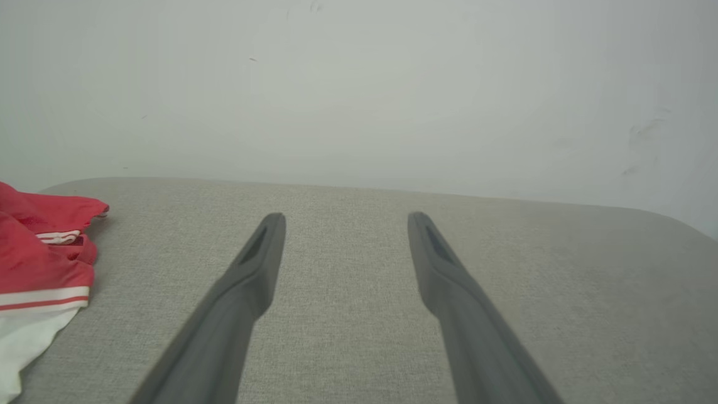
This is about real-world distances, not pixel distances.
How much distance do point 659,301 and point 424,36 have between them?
1.647 feet

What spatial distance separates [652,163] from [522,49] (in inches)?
17.99

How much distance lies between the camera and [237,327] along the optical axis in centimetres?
6.8

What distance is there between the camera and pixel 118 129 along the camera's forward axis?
571 mm

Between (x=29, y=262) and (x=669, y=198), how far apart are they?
118.5 centimetres

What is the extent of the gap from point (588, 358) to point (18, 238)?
1.529 feet

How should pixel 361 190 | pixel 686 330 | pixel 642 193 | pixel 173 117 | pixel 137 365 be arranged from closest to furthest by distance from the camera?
pixel 137 365, pixel 686 330, pixel 361 190, pixel 173 117, pixel 642 193

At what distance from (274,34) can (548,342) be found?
22.45 inches

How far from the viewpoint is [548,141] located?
2.129ft

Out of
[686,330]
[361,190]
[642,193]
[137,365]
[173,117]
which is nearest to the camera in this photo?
[137,365]

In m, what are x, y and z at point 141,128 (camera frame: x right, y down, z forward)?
(-0.416, -0.141, 0.574)

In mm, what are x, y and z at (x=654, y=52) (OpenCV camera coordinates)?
(585, -297, 573)

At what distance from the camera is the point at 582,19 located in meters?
0.536

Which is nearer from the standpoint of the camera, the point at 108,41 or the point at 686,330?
the point at 686,330

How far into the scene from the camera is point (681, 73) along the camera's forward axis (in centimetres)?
59.7

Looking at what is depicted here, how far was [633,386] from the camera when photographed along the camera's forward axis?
23.4cm

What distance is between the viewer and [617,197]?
0.738 metres

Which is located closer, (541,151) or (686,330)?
(686,330)

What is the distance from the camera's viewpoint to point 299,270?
303 mm

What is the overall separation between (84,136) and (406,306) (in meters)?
0.685

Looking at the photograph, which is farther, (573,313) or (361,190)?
(361,190)

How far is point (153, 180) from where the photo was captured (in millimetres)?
454

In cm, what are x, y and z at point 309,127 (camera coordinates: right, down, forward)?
(-9.7, -14.5, 59.8)
